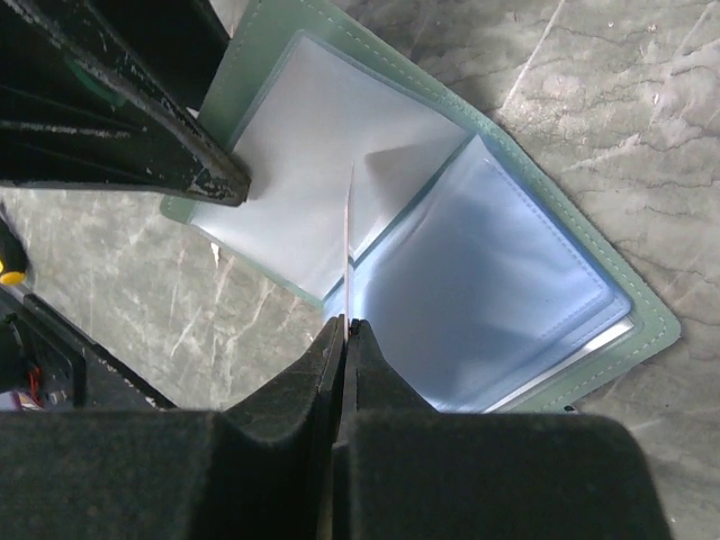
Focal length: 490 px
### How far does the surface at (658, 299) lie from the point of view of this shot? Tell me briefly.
The surface at (658, 299) sits 13.4 cm from the camera.

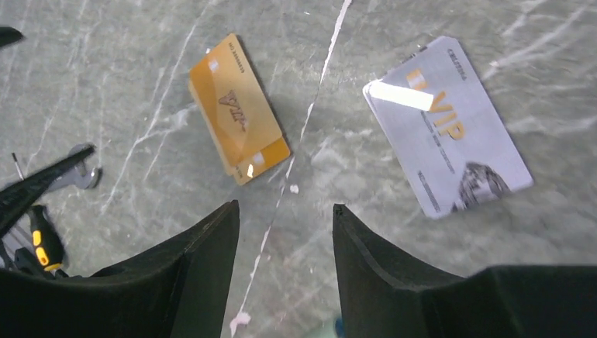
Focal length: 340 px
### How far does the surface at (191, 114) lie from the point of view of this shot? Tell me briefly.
The surface at (191, 114) sits 28.0 cm from the camera.

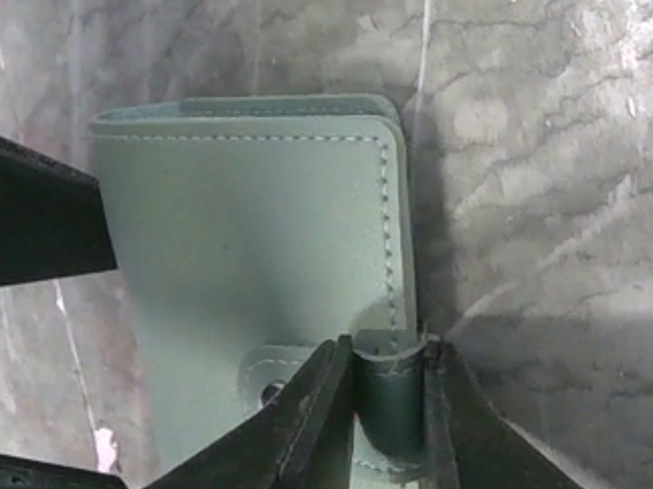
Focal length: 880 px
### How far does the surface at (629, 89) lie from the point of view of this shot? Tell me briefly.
The surface at (629, 89) sits 11.5 cm from the camera.

